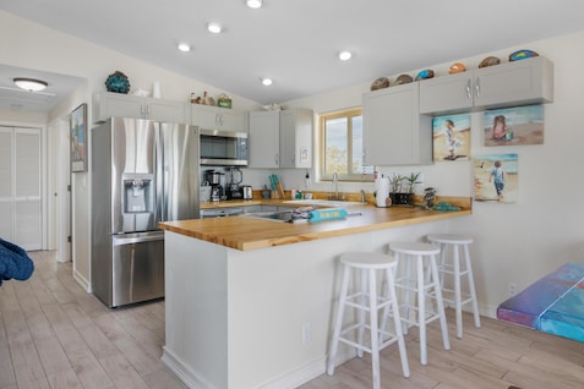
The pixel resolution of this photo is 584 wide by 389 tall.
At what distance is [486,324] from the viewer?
3323 millimetres

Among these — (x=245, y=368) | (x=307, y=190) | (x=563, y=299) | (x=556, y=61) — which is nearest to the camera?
(x=563, y=299)

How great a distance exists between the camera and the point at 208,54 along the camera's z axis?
152 inches

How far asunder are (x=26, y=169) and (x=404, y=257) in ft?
18.7

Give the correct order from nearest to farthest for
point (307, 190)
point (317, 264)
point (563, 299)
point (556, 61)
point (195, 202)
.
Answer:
point (563, 299) → point (317, 264) → point (556, 61) → point (195, 202) → point (307, 190)

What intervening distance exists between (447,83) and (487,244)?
1473 mm

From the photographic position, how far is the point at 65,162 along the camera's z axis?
16.3 feet

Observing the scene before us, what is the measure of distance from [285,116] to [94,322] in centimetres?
312

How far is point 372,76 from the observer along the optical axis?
402cm

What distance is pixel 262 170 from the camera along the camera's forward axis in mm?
5378

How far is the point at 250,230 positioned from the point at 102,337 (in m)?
1.74

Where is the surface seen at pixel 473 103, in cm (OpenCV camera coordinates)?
(150, -77, 318)

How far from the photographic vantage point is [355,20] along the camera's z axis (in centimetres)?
299

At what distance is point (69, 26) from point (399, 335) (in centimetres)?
401

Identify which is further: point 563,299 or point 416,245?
point 416,245

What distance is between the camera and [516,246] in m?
3.32

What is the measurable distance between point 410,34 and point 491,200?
1602 mm

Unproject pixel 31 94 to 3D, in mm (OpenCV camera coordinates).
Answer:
(-3366, -1287, 4460)

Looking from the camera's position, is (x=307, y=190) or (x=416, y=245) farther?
(x=307, y=190)

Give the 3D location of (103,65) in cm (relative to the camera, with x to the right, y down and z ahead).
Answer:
(-211, -145, 392)

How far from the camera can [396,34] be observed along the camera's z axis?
10.4 feet

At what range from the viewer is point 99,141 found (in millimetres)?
3625
